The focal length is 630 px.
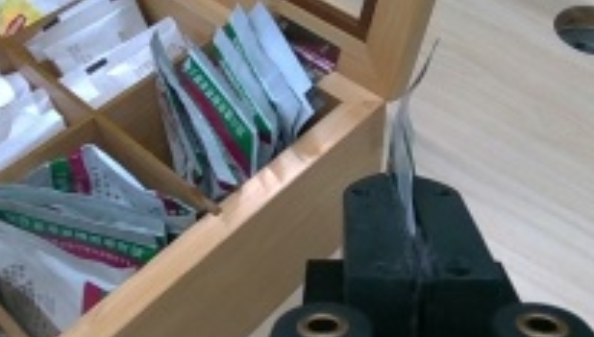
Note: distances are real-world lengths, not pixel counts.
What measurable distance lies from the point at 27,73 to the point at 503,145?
9.06 inches

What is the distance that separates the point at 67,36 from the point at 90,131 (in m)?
0.071

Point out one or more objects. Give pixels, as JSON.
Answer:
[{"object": "thin tea packet", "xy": [402, 148]}]

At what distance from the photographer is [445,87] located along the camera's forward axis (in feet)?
1.159

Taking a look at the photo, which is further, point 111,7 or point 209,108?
point 111,7

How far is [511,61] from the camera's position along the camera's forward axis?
365 mm

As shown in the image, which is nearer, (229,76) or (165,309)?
(165,309)

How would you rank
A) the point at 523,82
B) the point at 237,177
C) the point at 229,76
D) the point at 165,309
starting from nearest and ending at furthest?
1. the point at 165,309
2. the point at 237,177
3. the point at 229,76
4. the point at 523,82

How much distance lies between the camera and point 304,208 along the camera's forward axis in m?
0.241

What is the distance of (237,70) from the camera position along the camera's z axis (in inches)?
9.56

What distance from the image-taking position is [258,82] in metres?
0.234

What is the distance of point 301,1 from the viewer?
0.854 feet

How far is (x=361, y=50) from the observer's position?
248 mm

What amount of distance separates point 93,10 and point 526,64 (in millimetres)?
239

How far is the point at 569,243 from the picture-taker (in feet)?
0.928

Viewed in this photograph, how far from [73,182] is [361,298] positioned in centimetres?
18.5

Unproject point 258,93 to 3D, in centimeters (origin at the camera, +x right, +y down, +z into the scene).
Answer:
(-1.4, -2.7, 23.1)

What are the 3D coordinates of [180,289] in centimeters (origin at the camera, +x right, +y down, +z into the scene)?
(-3.7, 3.9, 20.4)
